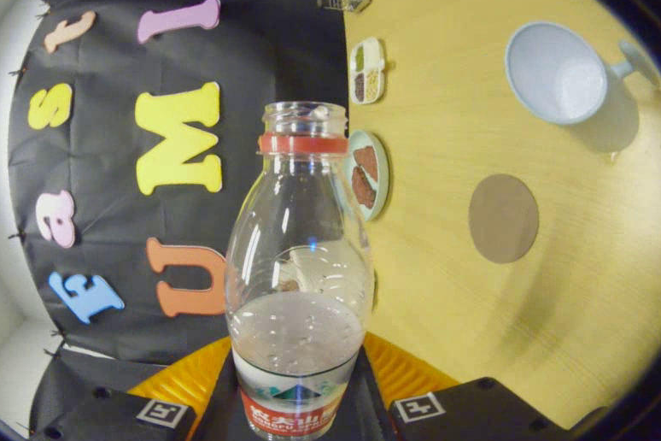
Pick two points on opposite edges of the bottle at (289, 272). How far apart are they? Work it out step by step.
True size ~ 5.2 cm
Edge pixels: (225, 272), (371, 272)
Size in the image = 371 - 225 = 146 px
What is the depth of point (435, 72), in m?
0.25
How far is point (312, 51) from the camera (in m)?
0.63
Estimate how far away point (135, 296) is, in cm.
86.8
